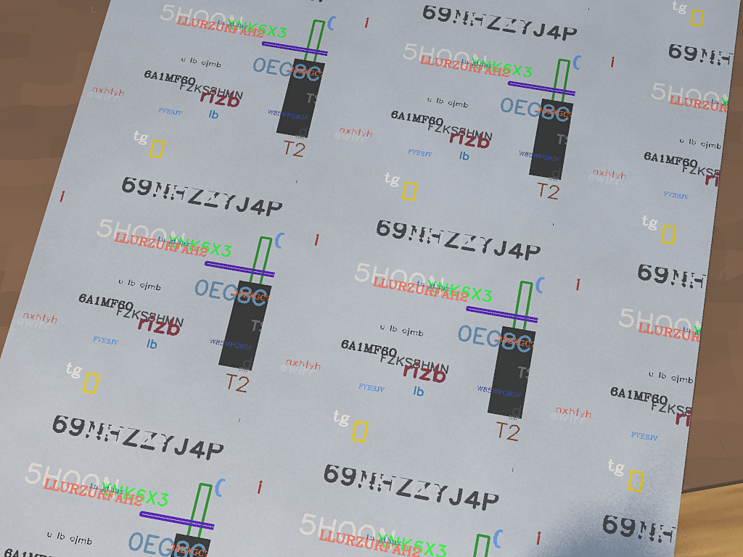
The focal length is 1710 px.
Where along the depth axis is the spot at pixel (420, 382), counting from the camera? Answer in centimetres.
Approx. 52.0 cm

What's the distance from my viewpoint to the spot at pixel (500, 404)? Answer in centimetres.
Approx. 51.7 cm

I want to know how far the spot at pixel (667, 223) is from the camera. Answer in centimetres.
Approx. 54.3 cm

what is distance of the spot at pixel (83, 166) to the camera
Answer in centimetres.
Approx. 55.3 cm

